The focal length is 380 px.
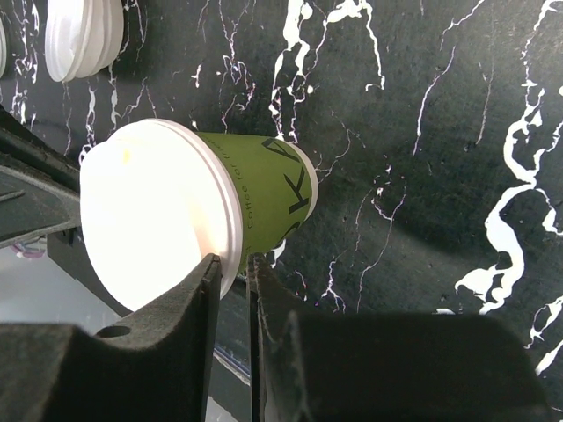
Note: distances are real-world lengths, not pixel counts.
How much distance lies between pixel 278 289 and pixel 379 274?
0.147 metres

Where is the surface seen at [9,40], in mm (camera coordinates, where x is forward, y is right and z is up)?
(398, -303, 190)

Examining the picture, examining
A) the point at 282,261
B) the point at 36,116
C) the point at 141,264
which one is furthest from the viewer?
the point at 36,116

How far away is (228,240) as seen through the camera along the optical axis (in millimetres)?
148

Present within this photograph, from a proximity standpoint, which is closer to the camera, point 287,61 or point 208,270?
point 208,270

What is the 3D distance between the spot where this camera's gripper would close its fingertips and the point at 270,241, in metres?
0.041

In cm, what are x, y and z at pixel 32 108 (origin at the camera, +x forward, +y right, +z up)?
(40.3, -27.9, 11.5)

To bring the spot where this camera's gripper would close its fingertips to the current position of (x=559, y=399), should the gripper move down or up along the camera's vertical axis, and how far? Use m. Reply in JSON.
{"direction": "down", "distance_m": 0.076}

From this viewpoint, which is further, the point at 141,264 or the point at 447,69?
the point at 447,69

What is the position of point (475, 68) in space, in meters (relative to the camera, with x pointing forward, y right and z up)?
(0.188, 0.091, 0.068)

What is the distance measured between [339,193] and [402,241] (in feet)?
0.151

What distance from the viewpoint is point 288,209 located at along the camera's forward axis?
0.647ft

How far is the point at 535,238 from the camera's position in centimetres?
19.1

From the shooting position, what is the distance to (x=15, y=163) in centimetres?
17.3

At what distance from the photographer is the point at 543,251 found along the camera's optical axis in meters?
0.190

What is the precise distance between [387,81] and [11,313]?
65.0cm

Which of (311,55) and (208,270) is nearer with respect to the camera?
(208,270)

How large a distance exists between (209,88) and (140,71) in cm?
7.6

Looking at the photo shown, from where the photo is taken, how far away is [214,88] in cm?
26.8

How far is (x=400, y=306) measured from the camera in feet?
0.766

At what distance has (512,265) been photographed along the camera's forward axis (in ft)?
0.650

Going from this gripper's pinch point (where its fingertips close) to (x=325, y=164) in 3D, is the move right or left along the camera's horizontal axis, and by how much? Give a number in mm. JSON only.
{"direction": "right", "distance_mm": 47}

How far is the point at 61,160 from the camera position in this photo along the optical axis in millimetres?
194

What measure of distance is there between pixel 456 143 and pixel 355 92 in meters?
0.060

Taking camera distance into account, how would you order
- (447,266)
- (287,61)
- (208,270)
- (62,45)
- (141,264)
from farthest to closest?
(62,45), (287,61), (447,266), (141,264), (208,270)

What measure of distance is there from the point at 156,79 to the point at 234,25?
0.085m

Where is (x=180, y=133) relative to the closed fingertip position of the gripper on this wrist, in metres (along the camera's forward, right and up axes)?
(0.000, -0.020, 0.050)
